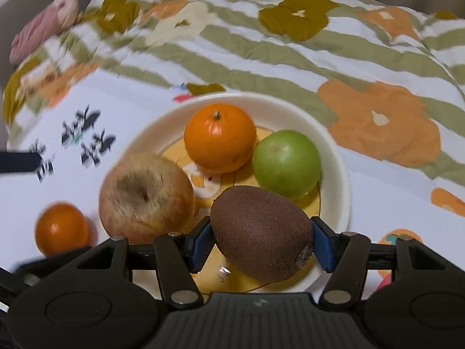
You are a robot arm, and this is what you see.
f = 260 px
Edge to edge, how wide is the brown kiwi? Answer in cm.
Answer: 5.6cm
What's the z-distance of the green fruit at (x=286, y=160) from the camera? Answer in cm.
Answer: 18.3cm
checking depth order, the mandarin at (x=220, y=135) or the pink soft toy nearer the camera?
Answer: the mandarin
